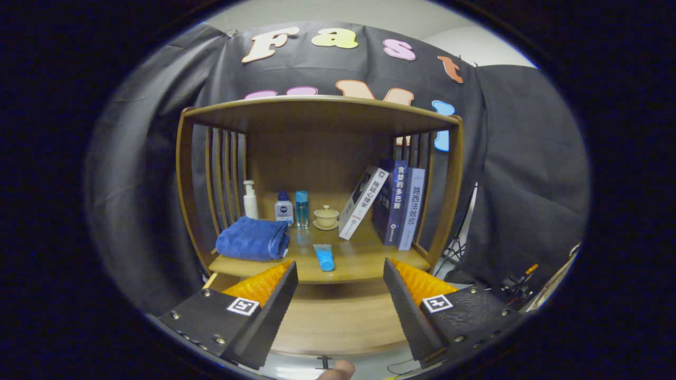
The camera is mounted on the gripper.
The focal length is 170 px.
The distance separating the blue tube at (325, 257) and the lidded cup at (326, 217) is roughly 18.9 centimetres.
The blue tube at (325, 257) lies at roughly 36.5 centimetres from the camera.
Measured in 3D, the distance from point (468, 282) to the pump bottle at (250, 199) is 159.7 centimetres.
